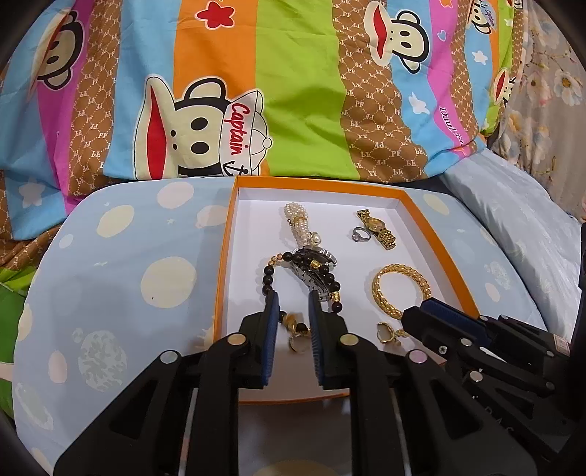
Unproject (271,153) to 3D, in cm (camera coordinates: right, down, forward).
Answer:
(-3.2, -12.9, 32.8)

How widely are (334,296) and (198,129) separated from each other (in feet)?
0.906

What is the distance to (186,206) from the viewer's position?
0.226m

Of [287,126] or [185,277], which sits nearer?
[185,277]

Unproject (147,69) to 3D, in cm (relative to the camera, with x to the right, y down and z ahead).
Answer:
(-20.4, -23.6, 19.9)

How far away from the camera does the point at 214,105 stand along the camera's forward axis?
27.6cm

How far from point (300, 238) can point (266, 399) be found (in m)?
0.140

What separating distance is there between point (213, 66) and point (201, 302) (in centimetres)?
32.2

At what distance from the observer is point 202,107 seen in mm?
266

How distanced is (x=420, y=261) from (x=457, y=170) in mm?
284

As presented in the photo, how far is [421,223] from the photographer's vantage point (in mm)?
226

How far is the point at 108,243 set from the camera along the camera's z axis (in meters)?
0.174

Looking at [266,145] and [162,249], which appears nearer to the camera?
[162,249]

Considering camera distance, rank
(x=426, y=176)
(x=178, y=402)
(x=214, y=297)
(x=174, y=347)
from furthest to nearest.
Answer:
1. (x=426, y=176)
2. (x=214, y=297)
3. (x=174, y=347)
4. (x=178, y=402)

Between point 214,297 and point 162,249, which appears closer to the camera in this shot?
point 214,297

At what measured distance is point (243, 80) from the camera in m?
0.275

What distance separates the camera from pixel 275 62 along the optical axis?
0.908ft

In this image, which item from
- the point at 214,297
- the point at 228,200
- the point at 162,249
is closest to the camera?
the point at 214,297

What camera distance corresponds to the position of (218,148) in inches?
11.55

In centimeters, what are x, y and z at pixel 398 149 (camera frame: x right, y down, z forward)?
(17.9, -14.8, 33.2)

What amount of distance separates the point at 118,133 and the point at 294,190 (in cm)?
29.2

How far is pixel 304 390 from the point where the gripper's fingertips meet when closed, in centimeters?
6.4

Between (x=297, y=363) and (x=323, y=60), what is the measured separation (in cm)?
41.7

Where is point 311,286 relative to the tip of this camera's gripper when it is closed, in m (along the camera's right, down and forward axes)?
(0.015, 0.003, 0.044)

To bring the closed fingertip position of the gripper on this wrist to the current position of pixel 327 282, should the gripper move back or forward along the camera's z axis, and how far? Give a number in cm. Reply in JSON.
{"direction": "forward", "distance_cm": 3.6}

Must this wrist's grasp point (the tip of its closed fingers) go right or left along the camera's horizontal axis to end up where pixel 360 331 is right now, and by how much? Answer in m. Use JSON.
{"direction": "right", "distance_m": 0.051}

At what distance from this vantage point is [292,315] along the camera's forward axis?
0.157 metres
